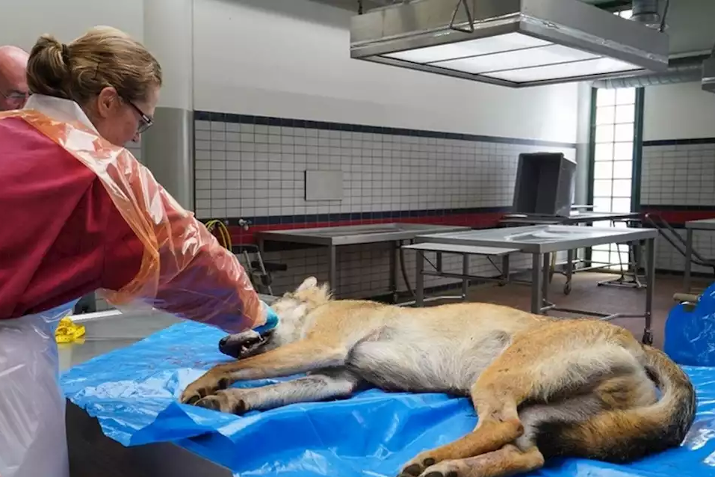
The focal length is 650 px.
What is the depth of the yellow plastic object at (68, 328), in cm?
224.2
